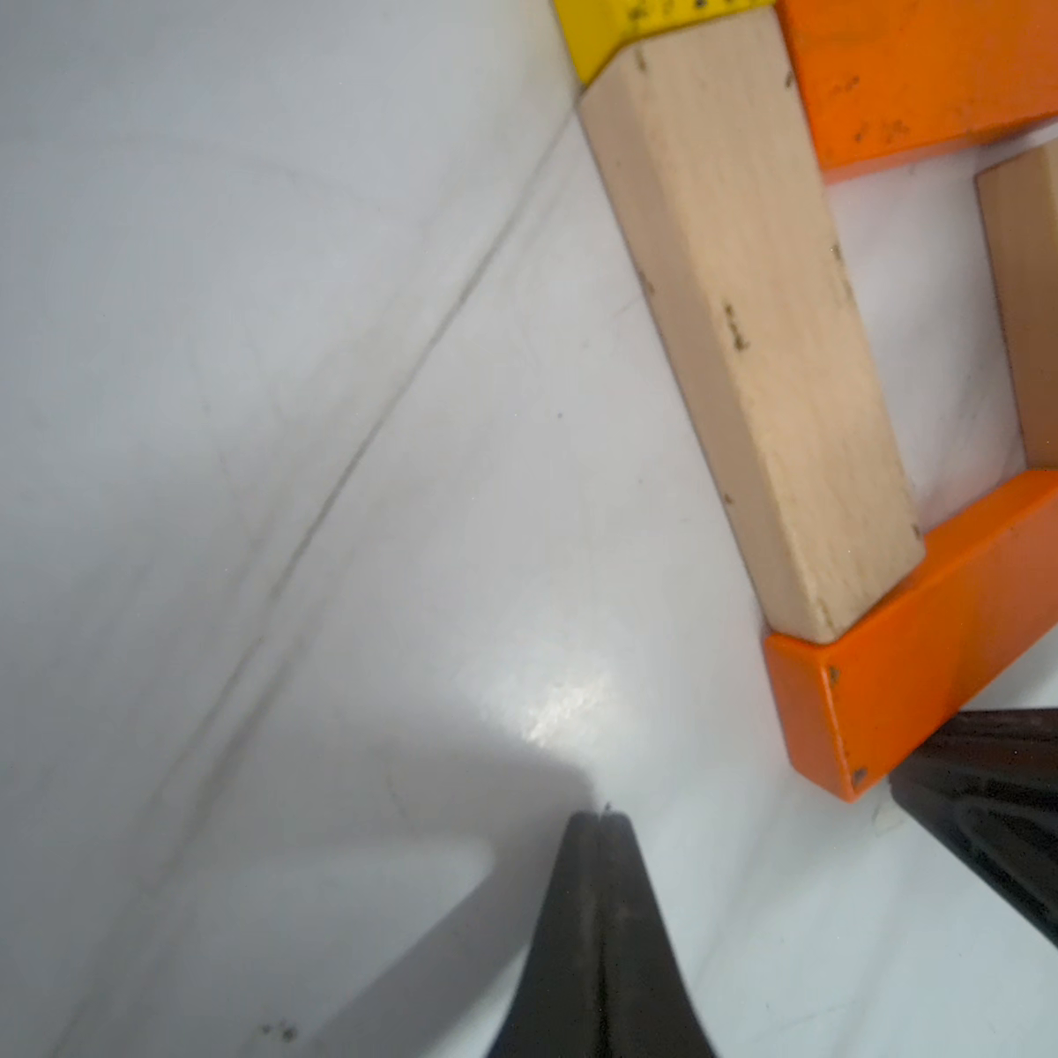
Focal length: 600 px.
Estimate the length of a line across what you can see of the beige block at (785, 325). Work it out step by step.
Real size ≈ 3.1 cm
Endpoints: (670, 360), (856, 305)
Apparent size = sqrt((856 - 670)^2 + (360 - 305)^2) = 194 px
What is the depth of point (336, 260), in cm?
7.4
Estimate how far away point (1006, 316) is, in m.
0.14
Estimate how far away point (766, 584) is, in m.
0.10
